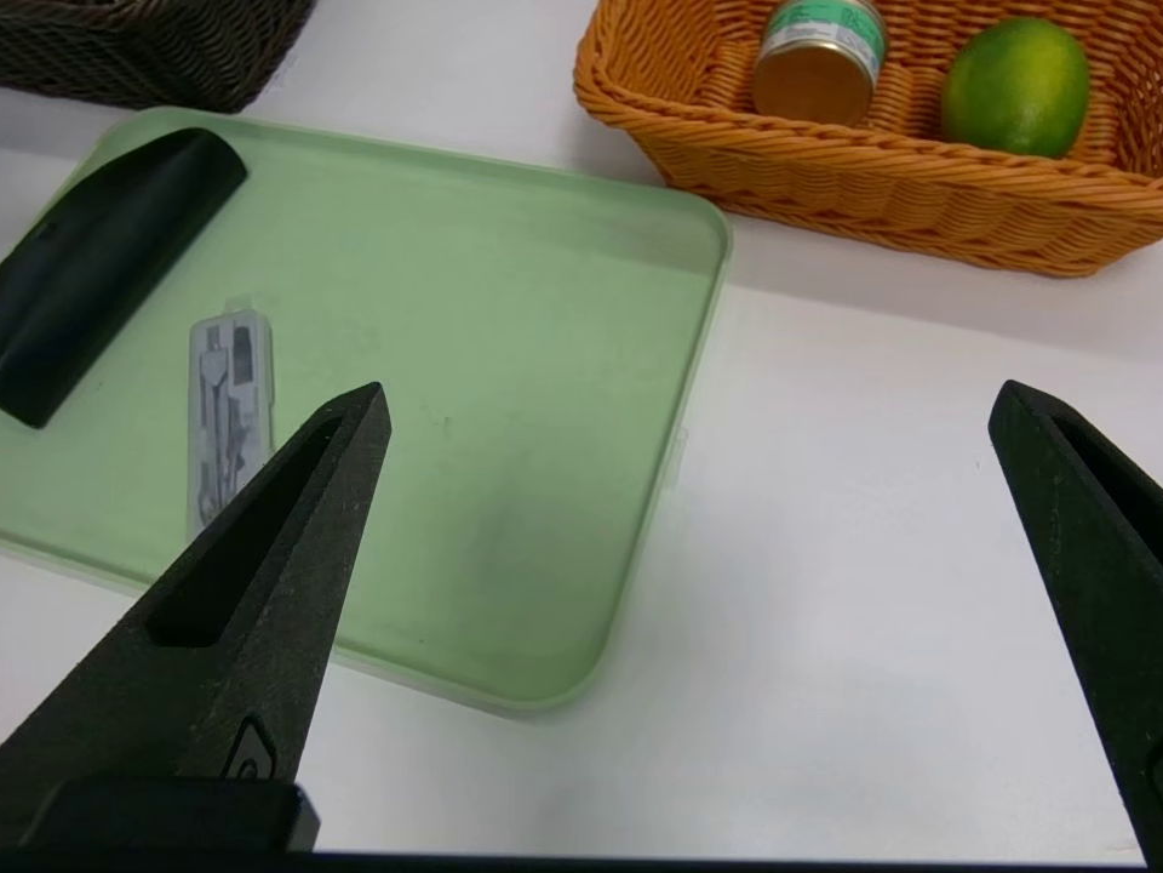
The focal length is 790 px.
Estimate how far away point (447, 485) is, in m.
0.356
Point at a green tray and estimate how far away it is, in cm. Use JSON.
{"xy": [497, 286], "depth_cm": 41.1}
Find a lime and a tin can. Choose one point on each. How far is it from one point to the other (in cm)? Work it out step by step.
Lime: pixel (1019, 80), depth: about 35.9 cm
Tin can: pixel (831, 95), depth: about 39.9 cm
Offset across the image: about 7.6 cm
Depth offset = 39.9 - 35.9 = 4.0 cm
Distance = sqrt(offset across the image^2 + depth offset^2) = sqrt(7.6^2 + 4.0^2) = 8.6 cm
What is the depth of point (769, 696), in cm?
30.6
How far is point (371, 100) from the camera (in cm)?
49.0
